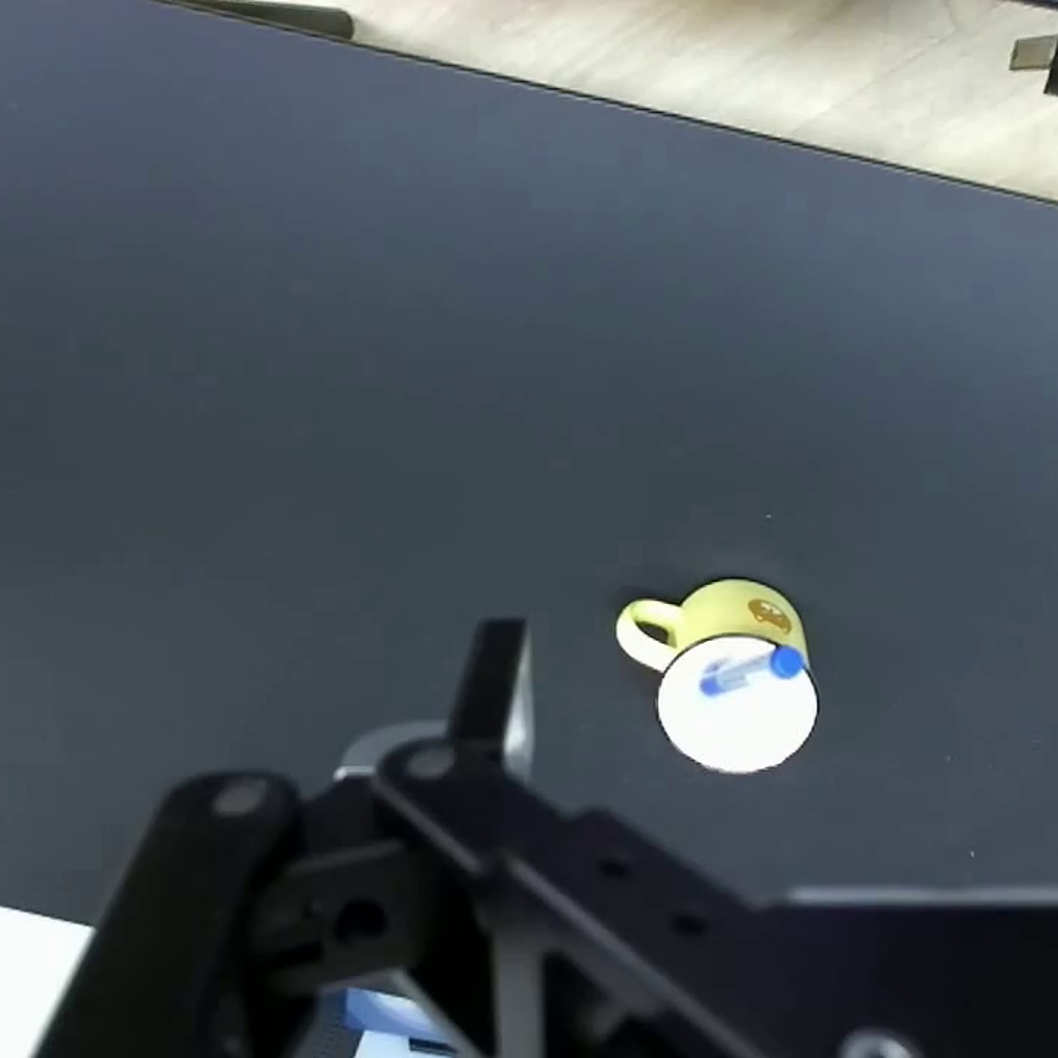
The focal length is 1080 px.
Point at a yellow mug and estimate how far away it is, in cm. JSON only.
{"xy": [732, 607], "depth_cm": 64.6}
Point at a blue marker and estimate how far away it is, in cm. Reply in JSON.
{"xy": [726, 678], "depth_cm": 62.1}
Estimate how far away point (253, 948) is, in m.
0.096
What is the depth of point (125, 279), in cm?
64.8
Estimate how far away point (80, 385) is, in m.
0.680
